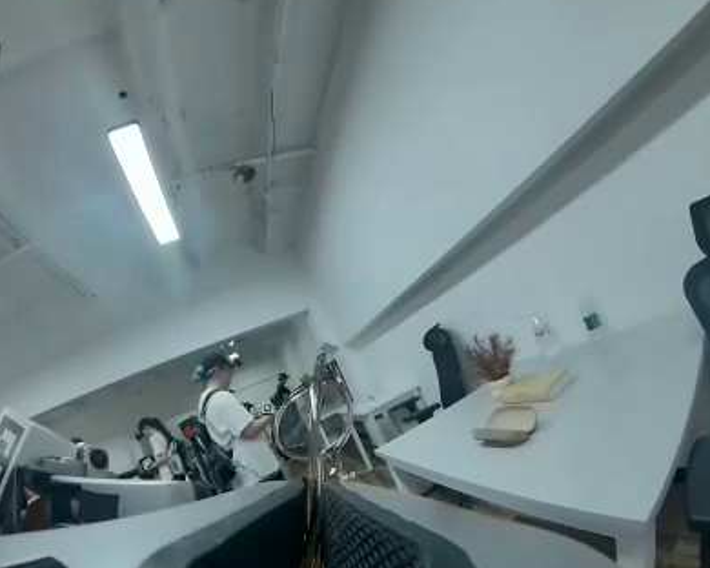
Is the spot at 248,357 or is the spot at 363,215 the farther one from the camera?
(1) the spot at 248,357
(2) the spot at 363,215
(1) the spot at 248,357
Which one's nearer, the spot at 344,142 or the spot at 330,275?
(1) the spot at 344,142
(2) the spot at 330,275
(1) the spot at 344,142
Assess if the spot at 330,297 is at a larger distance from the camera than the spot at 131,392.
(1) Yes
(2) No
(2) No
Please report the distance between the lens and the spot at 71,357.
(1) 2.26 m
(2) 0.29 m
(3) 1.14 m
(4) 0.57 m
(1) 2.26 m
